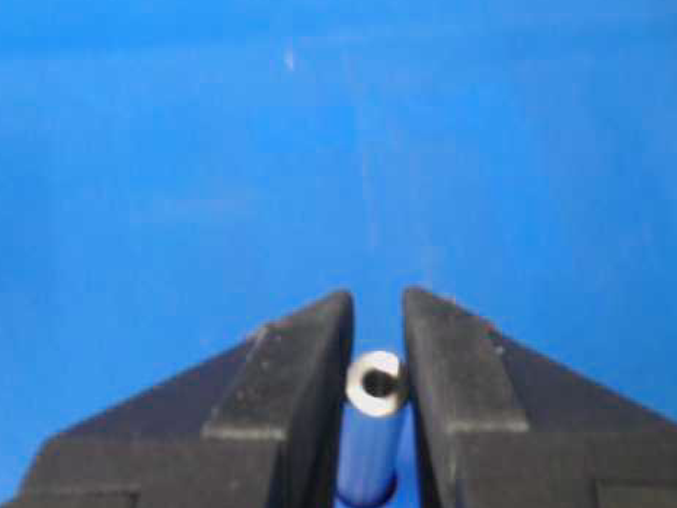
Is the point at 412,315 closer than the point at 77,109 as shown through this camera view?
Yes

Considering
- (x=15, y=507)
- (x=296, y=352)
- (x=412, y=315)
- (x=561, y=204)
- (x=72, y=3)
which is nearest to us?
(x=15, y=507)

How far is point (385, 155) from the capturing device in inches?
11.41

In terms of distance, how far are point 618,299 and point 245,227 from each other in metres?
0.108

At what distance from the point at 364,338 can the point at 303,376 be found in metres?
0.145

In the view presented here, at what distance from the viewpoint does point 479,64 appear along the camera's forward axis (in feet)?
1.014

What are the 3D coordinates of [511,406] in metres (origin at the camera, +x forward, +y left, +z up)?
(0.101, -0.019, -0.017)

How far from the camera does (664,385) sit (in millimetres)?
248

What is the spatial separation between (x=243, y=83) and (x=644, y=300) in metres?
0.141

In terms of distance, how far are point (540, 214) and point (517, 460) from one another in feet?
0.645

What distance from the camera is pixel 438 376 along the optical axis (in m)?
0.116

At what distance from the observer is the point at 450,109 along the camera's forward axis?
0.981 feet

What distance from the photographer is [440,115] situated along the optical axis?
298mm

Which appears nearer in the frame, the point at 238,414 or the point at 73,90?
the point at 238,414

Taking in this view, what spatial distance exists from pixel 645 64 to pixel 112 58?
0.174m

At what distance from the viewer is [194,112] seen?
299 millimetres

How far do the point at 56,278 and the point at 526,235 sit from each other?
5.27 inches

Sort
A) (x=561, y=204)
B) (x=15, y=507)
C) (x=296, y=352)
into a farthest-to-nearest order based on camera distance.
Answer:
(x=561, y=204) → (x=296, y=352) → (x=15, y=507)

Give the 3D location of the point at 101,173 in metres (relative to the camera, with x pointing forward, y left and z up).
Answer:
(0.287, 0.071, 0.024)

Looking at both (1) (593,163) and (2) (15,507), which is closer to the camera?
(2) (15,507)

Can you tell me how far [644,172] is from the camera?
28.5 centimetres

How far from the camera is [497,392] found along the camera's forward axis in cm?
10.6

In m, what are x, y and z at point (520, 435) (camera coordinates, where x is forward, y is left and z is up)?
(0.094, -0.018, -0.018)
